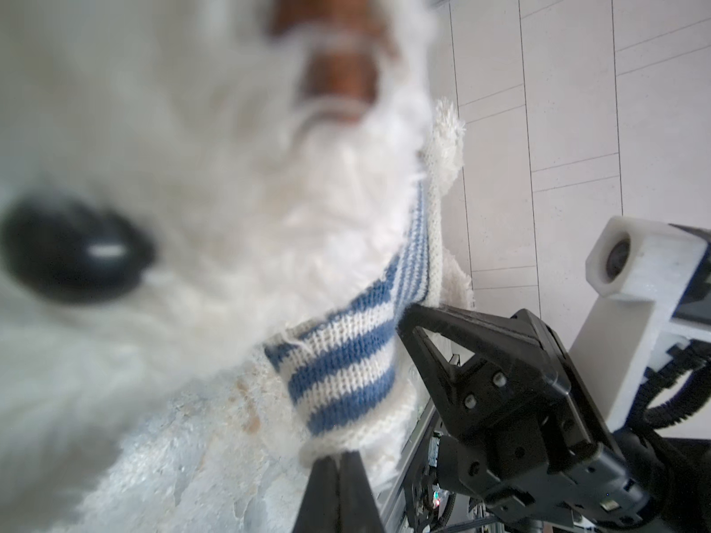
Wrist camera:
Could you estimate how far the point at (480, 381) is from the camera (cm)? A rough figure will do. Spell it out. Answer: Seventeen centimetres.
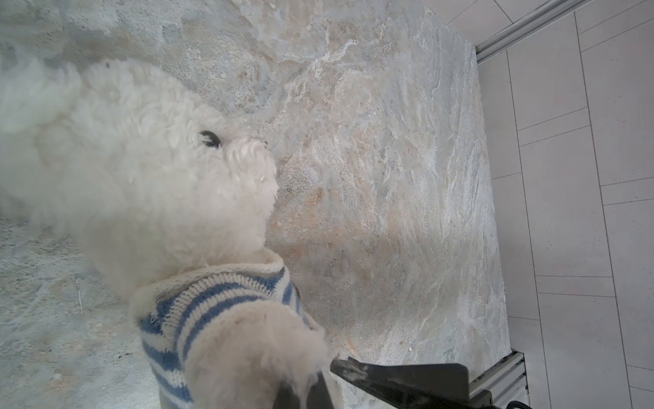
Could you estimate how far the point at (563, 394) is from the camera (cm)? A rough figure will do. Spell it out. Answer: Sixty-one centimetres.
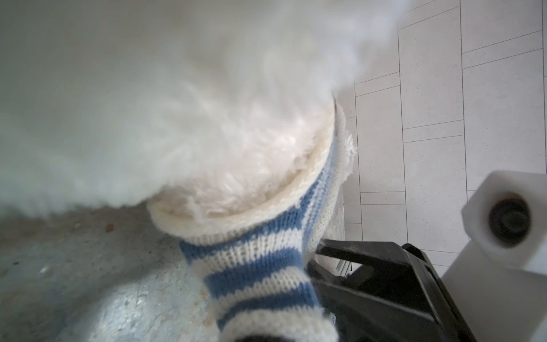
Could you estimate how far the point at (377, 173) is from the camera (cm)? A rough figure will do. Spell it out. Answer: Sixty-one centimetres.
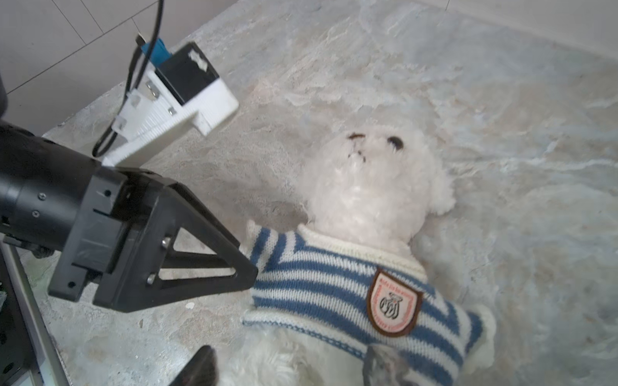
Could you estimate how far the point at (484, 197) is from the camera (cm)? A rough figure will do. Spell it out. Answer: Thirty centimetres.
